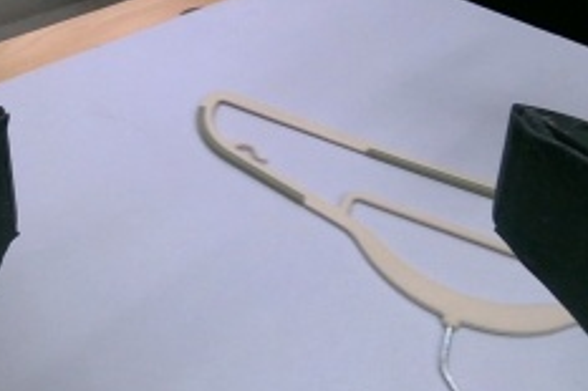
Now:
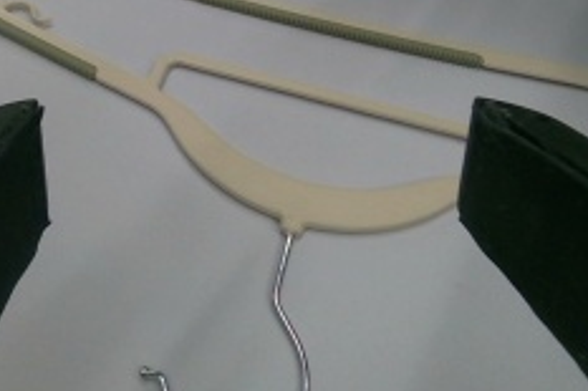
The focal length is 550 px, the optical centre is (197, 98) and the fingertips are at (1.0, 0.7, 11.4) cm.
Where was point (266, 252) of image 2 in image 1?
[433, 339]
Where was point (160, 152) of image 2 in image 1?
[353, 260]
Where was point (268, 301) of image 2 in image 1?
[438, 370]
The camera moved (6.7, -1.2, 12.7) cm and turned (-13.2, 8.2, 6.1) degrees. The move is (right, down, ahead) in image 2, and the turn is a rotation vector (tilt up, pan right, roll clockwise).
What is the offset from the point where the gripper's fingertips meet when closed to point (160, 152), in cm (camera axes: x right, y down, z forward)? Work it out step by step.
Match in image 1: (353, 260)
Lens distortion: small
With the camera's turn undone = (353, 260) rotated by (13.2, -8.2, -6.1) degrees = (275, 114)
Disparity in x = 275 − 160 = 115 px
Pixels from centre = 275 − 197 = 78 px
Depth = (focal length × move right − pixels from centre × move ahead) / disparity = (550 × 6.7 − 78 × 12.7) / 115 = (3685 − 990.6) / 115 = 2694.4 / 115 = 23.4 cm
Right of the camera = (x − centre x) × depth / focal length = (160 − 197) × 23.4 / 550 = -1.6 cm
Down from the camera = (y − centre y) × depth / focal length = (152 − 98) × 23.4 / 550 = 2.3 cm
Offset = (right, down, depth) − fingertips = (-1.6, 2.3, 23.4) − (1.0, 0.7, 11.4) = (-2.6, 1.6, 12.0) cm
Between the fingers? no
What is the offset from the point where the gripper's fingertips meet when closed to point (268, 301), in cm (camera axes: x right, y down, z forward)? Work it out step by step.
Match in image 1: (438, 370)
Lens distortion: small
With the camera's turn undone = (438, 370) rotated by (13.2, -8.2, -6.1) degrees = (353, 198)
Disparity in y = 198 − 301 = -103 px
Pixels from centre = 198 − 98 = 100 px
Depth = (focal length × move down − pixels from centre × move ahead) / disparity = (550 × (-1.2) − 100 × 12.7) / (-103) = (-660 − 1270) / (-103) = -1930 / (-103) = 18.7 cm
Right of the camera = (x − centre x) × depth / focal length = (268 − 197) × 18.7 / 550 = 2.4 cm
Down from the camera = (y − centre y) × depth / focal length = (301 − 98) × 18.7 / 550 = 6.9 cm
Offset = (right, down, depth) − fingertips = (2.4, 6.9, 18.7) − (1.0, 0.7, 11.4) = (1.4, 6.2, 7.3) cm
Between the fingers? no
